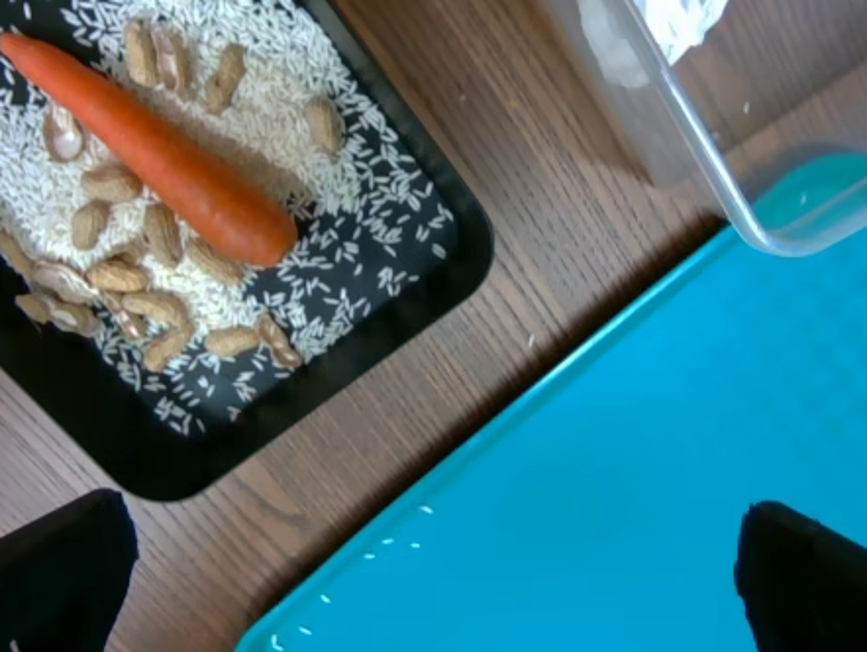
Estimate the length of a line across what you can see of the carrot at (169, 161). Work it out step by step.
True span ≈ 13.1 cm
Opposite edges: (21, 35), (281, 257)
Apparent span = √((281 - 21)² + (257 - 35)²) = 342 px
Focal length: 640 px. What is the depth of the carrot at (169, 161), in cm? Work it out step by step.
Depth = focal length · true span / apparent span = 640 · 13.1 / 342 = 24.5 cm
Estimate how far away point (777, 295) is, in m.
0.298
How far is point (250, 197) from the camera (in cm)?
25.2
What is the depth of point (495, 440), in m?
0.307
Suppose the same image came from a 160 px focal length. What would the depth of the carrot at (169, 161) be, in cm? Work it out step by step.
Depth = focal length · true span / apparent span = 160 · 13.1 / 342 = 6.1 cm
